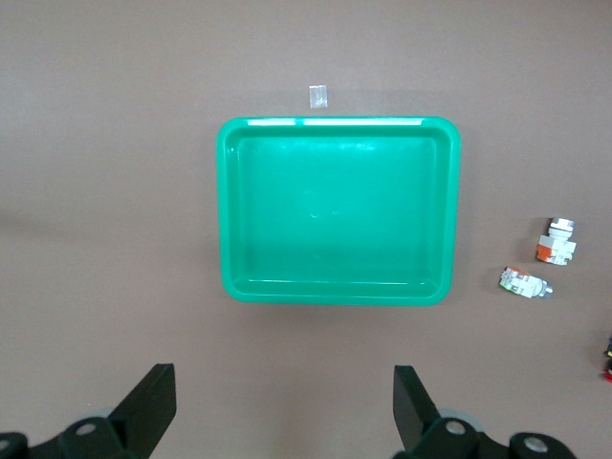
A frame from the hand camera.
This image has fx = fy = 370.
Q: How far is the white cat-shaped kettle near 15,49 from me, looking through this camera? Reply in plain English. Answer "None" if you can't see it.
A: None
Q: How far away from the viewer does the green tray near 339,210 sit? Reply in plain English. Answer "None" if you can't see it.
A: The green tray near 339,210 sits about 21.4 in away.
